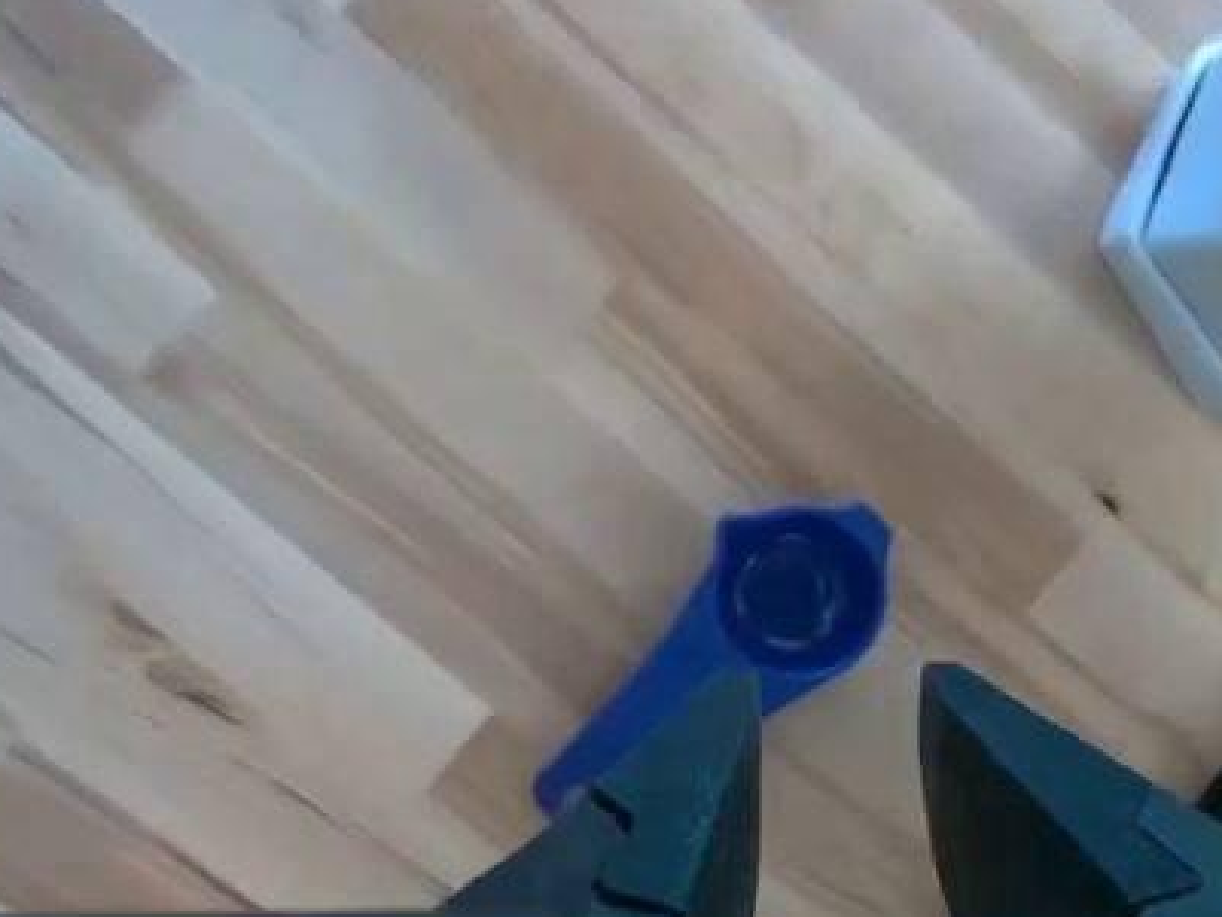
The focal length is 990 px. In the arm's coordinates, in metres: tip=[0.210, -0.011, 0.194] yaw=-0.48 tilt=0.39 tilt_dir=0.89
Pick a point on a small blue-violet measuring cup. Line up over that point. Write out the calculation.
Small blue-violet measuring cup: at (784, 595)
Going straight down, the gripper lands at: (740, 611)
Error right in the image ≈ 0.014 m
Error up in the image ≈ 0.004 m
Image right, in the arm's axes = (cos(yaw), sin(yaw)) = (cos(-0.48), sin(-0.48)) = (0.887, -0.462)
Image up, in the arm's axes = (-sin(yaw), cos(yaw)) = (0.462, 0.887)
Move = error right · image right + error up · image up = 0.014 · (0.887, -0.462) + 0.004 · (0.462, 0.887) = (0.014, -0.003) m
New position = tip + move = (0.210, -0.011) + (0.014, -0.003) = (0.224, -0.014) m
Distance to move = √(0.014² + (-0.003)²) = 0.014 m
Lined up to begin with (within 0.02 m)? 0.014 < 0.02, so yes
